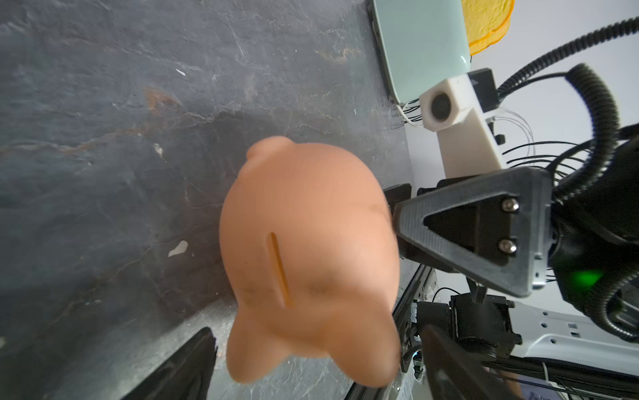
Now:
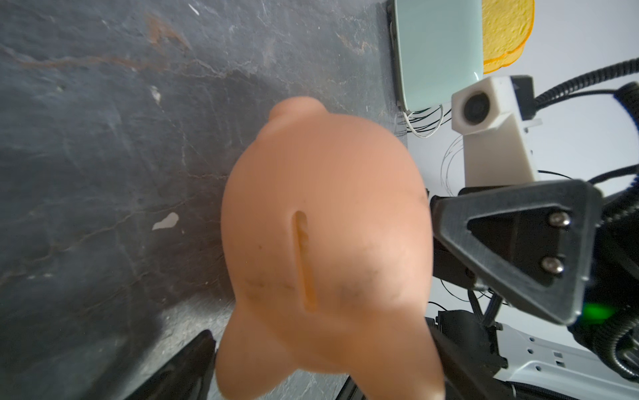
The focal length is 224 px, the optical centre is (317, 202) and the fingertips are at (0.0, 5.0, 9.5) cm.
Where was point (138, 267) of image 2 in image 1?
[160, 287]
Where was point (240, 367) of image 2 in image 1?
[243, 357]
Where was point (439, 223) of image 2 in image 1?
[398, 223]
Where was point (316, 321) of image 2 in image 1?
[295, 314]
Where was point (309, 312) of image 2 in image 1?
[289, 308]
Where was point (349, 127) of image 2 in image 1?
[309, 157]
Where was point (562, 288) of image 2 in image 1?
[516, 265]
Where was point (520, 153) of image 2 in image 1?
[484, 143]
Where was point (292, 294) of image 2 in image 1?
[274, 296]
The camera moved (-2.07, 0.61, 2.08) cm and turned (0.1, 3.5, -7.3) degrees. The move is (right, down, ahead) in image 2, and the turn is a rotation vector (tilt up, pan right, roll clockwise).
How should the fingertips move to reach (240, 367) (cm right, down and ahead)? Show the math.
In image 1: (243, 357)
Lens distortion: small
With the camera's turn undone = (243, 357) rotated by (-0.1, -3.5, 7.3) degrees = (208, 350)
Parallax in x = 208 − 240 = -32 px
Pixels from centre = 208 − 317 = -109 px
Depth = (focal length × move right − pixels from centre × move ahead) ÷ parallax = (224 × (-2.07) − (-109) × 2.08) ÷ (-32) = (-463.68 − (-226.72)) ÷ (-32) = -236.96 ÷ (-32) = 7.4 cm
Right of the camera ≈ -2.5 cm
Down from the camera ≈ 5.1 cm
From the fingertips = (right, down, depth) − fingertips = (-2.5, 5.1, 7.4) − (0.0, 5.0, 9.5) = (-2.5, 0.1, -2.1) cm
Between the fingers? maybe
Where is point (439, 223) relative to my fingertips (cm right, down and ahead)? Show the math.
In image 1: (398, 223)
Lens distortion: small
With the camera's turn undone = (398, 223) rotated by (-0.1, -3.5, 7.3) degrees = (380, 232)
Parallax in x = 380 − 439 = -59 px
Pixels from centre = 380 − 317 = 63 px
Depth = (focal length × move right − pixels from centre × move ahead) ÷ parallax = (224 × (-2.07) − 63 × 2.08) ÷ (-59) = (-463.68 − 131.04) ÷ (-59) = -594.72 ÷ (-59) = 10.1 cm
Right of the camera = (x − centre x) × depth ÷ focal length = (439 − 317) × 10.1 ÷ 224 = 5.5 cm
Down from the camera = (y − centre y) × depth ÷ focal length = (223 − 202) × 10.1 ÷ 224 = 0.9 cm
From the fingertips = (right, down, depth) − fingertips = (5.5, 0.9, 10.1) − (0.0, 5.0, 9.5) = (5.5, -4.1, 0.6) cm
Between the fingers? no
